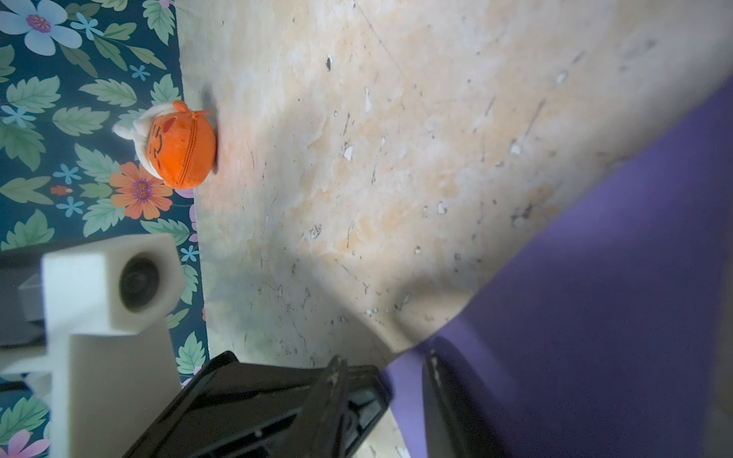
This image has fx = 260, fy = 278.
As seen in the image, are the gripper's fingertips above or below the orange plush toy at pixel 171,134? below
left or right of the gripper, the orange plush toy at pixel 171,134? left
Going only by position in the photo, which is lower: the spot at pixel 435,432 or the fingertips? the spot at pixel 435,432
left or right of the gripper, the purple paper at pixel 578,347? right
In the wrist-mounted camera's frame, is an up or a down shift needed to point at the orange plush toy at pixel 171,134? up
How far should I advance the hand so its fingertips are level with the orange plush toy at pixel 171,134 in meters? 0.223
